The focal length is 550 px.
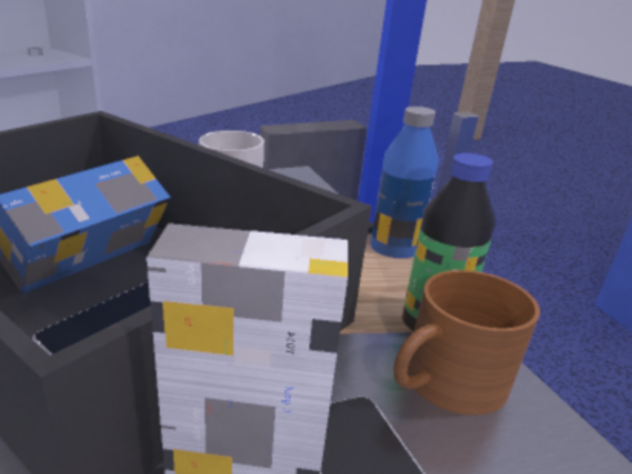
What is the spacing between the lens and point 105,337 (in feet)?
0.932

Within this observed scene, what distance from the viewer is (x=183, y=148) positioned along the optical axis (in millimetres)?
581

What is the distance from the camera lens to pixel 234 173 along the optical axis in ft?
1.786

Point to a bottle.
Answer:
(452, 230)

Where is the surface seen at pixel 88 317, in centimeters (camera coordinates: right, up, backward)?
(-20.6, -7.3, -47.2)

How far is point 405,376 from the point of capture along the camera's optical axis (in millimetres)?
407

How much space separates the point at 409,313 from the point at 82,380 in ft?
1.061

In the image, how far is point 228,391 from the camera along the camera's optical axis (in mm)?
277

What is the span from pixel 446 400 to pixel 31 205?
39.6cm

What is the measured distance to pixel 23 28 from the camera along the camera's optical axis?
4.682 feet

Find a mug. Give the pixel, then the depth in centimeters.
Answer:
(463, 350), 40.6 centimeters

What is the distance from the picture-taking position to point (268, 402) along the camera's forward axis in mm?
278

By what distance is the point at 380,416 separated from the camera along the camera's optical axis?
40.8 cm

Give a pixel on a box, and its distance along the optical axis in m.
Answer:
(245, 368), 0.269 m

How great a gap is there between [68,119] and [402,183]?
1.299 feet

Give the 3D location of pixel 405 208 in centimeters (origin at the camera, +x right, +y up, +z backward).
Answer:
(9.6, 3.0, -61.7)
